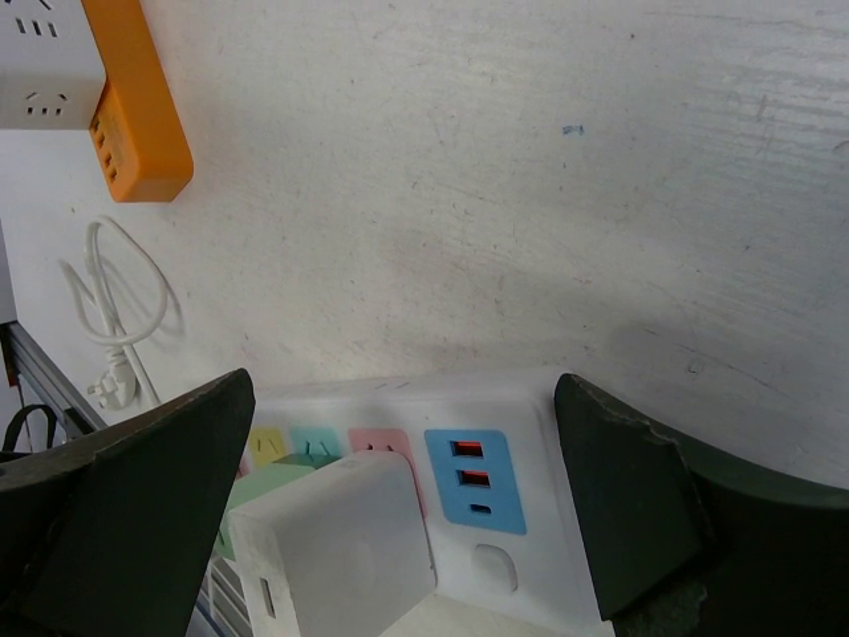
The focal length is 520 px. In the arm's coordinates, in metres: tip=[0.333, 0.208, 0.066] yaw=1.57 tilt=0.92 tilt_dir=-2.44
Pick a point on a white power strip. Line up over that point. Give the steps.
White power strip: pixel (51, 67)
Going straight down, the gripper lands at: (500, 347)
Gap right in the picture ≈ -0.220 m
Gap up in the picture ≈ 0.115 m
Picture right, in the arm's axes = (cos(yaw), sin(yaw)) = (cos(1.57), sin(1.57)) = (0.001, 1.000)
Picture up, in the arm's axes = (-sin(yaw), cos(yaw)) = (-1.000, 0.001)
Move = gap right × picture right + gap up × picture up = -0.220 × (0.001, 1.000) + 0.115 × (-1.000, 0.001) = (-0.115, -0.220) m
Goal = tip + move = (0.333, 0.208) + (-0.115, -0.220) = (0.218, -0.012) m
Length of the move = √((-0.115)² + (-0.220)²) = 0.248 m
Already lined up (within 0.02 m)? 0.248 ≥ 0.02, so no
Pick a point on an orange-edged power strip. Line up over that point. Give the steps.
Orange-edged power strip: pixel (137, 132)
Going straight down, the gripper lands at: (500, 347)
Gap right in the picture ≈ -0.213 m
Gap up in the picture ≈ 0.088 m
Picture right, in the arm's axes = (cos(yaw), sin(yaw)) = (cos(1.57), sin(1.57)) = (0.001, 1.000)
Picture up, in the arm's axes = (-sin(yaw), cos(yaw)) = (-1.000, 0.001)
Move = gap right × picture right + gap up × picture up = -0.213 × (0.001, 1.000) + 0.088 × (-1.000, 0.001) = (-0.088, -0.213) m
Goal = tip + move = (0.333, 0.208) + (-0.088, -0.213) = (0.245, -0.005) m
Length of the move = √((-0.088)² + (-0.213)²) = 0.230 m
Already lined up (within 0.02 m)? 0.230 ≥ 0.02, so no
